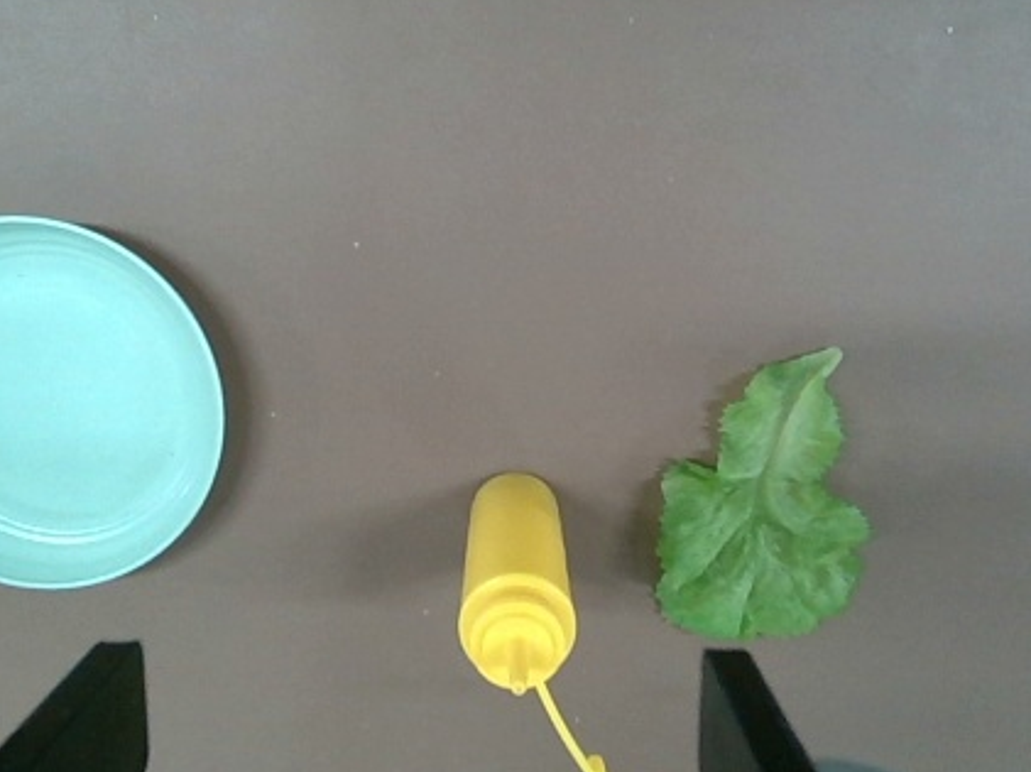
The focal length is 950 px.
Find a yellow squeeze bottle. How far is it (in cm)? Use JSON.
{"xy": [517, 609], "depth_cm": 37.2}
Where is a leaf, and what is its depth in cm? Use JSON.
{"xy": [757, 547], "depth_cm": 50.7}
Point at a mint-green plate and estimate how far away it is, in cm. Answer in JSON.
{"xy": [33, 400], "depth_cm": 50.5}
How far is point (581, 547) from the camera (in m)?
0.521
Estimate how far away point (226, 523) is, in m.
0.521
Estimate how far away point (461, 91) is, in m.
0.477
